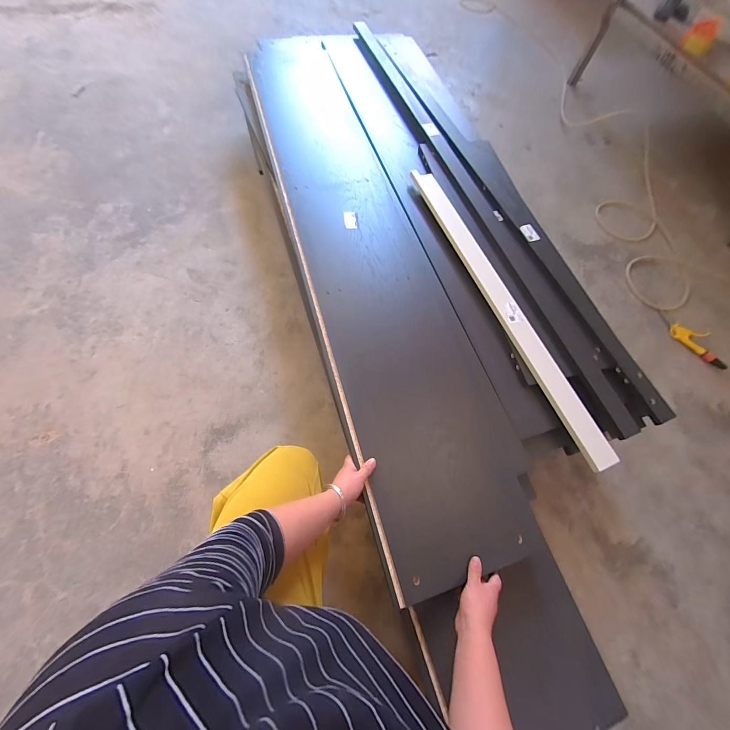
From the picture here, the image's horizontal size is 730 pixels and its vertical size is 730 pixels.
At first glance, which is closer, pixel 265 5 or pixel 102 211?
pixel 102 211

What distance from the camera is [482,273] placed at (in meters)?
0.835

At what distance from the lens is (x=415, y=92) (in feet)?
3.527

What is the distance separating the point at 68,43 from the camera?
4.175ft

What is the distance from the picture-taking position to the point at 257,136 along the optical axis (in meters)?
1.003

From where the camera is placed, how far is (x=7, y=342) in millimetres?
889

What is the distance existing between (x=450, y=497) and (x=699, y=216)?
1.536m

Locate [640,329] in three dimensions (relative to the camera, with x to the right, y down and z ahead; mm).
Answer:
(958, -125, 1095)

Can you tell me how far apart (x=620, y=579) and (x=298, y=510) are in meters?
0.877

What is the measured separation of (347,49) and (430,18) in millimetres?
855

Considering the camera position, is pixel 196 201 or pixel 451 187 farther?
pixel 196 201

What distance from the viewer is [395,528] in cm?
62.2

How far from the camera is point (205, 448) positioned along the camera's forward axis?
2.750 feet

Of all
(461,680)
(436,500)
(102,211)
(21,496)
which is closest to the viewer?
(461,680)

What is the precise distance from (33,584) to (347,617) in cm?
87.0

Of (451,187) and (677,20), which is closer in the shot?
(451,187)

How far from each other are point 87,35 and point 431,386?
201.4cm

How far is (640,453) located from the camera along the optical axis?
0.942 meters

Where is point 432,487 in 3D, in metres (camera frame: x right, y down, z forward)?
(0.138, 0.251, 0.644)

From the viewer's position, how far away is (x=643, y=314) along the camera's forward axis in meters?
1.093

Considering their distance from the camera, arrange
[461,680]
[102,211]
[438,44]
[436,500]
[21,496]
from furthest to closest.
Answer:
[438,44], [102,211], [21,496], [436,500], [461,680]

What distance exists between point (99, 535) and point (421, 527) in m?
0.757

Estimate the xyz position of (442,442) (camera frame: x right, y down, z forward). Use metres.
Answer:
(0.168, 0.169, 0.683)
